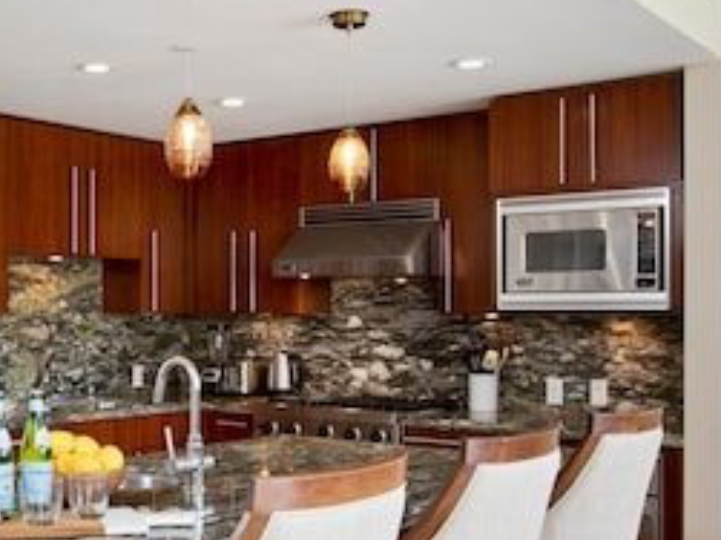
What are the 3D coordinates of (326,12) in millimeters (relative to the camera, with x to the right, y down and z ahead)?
(-119, -796, 3418)

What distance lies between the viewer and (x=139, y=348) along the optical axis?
6.17 m

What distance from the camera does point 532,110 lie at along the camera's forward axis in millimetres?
4795

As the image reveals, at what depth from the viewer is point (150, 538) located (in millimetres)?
2093

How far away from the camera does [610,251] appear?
456cm

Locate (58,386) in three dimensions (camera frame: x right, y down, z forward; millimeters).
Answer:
(-1633, 630, 5649)

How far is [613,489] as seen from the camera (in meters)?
2.79

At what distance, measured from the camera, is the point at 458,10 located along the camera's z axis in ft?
11.3

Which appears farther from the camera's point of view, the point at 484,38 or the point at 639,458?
the point at 484,38

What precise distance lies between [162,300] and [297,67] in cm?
211

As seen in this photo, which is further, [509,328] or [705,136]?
[509,328]

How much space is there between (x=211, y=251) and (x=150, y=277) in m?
0.39

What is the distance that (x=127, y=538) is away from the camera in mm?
2082

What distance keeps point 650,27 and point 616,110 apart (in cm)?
86

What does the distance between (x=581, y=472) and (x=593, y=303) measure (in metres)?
1.96

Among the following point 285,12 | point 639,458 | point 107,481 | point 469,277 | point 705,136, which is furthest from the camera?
point 469,277

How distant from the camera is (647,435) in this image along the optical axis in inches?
111

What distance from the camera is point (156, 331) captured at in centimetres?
630

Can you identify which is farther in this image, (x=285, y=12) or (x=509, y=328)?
(x=509, y=328)

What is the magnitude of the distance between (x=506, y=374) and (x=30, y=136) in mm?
2538

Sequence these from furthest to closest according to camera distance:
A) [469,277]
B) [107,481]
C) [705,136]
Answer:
[469,277]
[705,136]
[107,481]

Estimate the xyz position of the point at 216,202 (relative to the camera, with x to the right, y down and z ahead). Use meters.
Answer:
(-0.80, -0.38, 5.97)

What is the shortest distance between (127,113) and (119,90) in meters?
0.52
